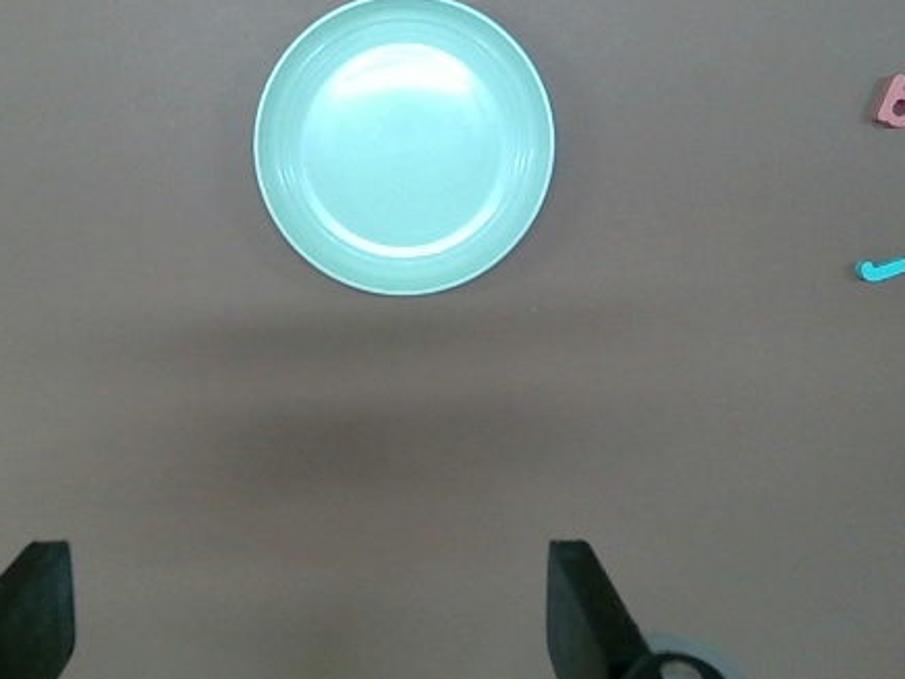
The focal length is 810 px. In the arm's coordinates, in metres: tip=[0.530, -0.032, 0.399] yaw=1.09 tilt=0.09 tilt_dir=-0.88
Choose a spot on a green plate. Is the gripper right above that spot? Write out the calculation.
Green plate: at (403, 142)
Going straight down, the gripper lands at: (369, 243)
Error right in the picture ≈ 0.024 m
Error up in the picture ≈ 0.069 m
Picture right, in the arm's axes = (cos(yaw), sin(yaw)) = (cos(1.09), sin(1.09)) = (0.462, 0.887)
Picture up, in the arm's axes = (-sin(yaw), cos(yaw)) = (-0.887, 0.462)
Move = error right × picture right + error up × picture up = 0.024 × (0.462, 0.887) + 0.069 × (-0.887, 0.462) = (-0.050, 0.053) m
Goal = tip + move = (0.530, -0.032) + (-0.050, 0.053) = (0.480, 0.021) m
Distance to move = √((-0.050)² + 0.053²) = 0.073 m
Lined up (within 0.02 m)? 0.073 ≥ 0.02, so no
